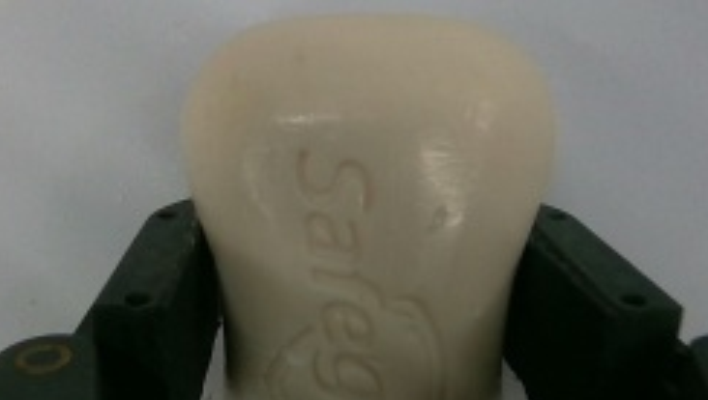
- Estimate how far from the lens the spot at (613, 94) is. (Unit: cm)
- 10.9 cm
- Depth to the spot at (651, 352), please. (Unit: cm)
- 6.9 cm
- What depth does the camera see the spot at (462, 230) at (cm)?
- 7.0 cm
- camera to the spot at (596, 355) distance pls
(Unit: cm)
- 7.0 cm
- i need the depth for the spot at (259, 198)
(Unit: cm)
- 6.9 cm
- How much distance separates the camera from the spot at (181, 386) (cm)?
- 7.1 cm
